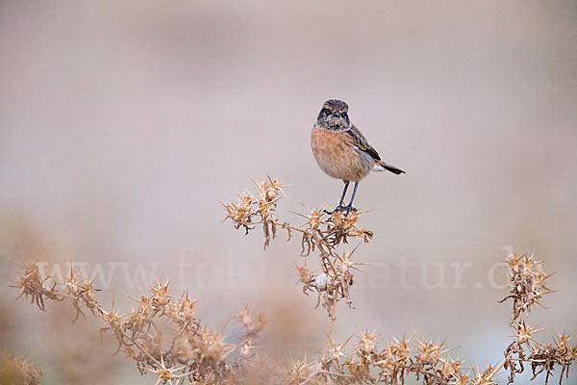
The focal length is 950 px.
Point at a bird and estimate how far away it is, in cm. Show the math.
Pixel: (344, 150)
Edges: (323, 103), (356, 210)
Size in the image = √((356 - 323)² + (210 - 103)²) = 112 px
Physical size ≈ 12.0 cm
Depth = focal length × physical size / size in the image = 950 × 12.0 / 112 = 101.8 cm
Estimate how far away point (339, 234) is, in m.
0.747
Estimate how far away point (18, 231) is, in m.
0.843
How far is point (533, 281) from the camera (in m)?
0.727
